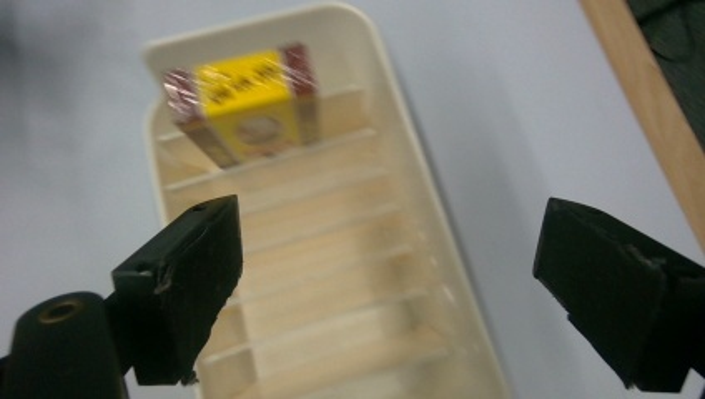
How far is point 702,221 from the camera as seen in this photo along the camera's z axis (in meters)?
0.291

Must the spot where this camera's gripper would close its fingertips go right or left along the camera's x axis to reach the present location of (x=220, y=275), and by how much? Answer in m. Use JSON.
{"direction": "left", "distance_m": 0.038}

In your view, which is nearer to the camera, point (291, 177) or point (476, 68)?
point (291, 177)

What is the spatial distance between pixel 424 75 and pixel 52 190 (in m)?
0.295

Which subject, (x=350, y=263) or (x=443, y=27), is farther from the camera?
(x=443, y=27)

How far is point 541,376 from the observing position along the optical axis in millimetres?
247

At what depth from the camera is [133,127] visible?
0.274 metres

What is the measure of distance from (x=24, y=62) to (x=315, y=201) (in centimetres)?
26.2

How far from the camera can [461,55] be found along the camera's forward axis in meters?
0.301

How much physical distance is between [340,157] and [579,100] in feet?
0.713

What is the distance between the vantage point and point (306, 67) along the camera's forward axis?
0.489ft

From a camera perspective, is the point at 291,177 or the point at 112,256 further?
the point at 112,256

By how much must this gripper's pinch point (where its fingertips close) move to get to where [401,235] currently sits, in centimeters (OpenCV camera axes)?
(2.1, 1.5, 10.5)

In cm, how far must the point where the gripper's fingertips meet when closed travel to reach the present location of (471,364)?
10.8

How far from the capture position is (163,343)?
6.3 centimetres

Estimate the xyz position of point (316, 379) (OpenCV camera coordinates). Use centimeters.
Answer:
(-2.3, 12.0, 23.8)

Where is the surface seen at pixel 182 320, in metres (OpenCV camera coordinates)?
(-0.031, 0.022, 0.066)

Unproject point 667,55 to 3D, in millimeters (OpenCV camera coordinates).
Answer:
(914, -415, 1040)

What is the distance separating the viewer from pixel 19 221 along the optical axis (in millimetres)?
255

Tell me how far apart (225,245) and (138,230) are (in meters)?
0.215

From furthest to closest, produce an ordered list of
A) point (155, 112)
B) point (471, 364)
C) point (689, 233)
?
point (689, 233) → point (155, 112) → point (471, 364)

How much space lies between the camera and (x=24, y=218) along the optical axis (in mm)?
255

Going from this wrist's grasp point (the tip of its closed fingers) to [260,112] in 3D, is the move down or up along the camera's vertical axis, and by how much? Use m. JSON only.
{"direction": "up", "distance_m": 0.044}

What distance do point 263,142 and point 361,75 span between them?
72 millimetres

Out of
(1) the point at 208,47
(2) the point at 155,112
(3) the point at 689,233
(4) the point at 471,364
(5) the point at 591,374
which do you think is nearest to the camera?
(4) the point at 471,364

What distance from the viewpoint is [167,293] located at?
0.061 m

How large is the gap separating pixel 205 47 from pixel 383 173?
120mm
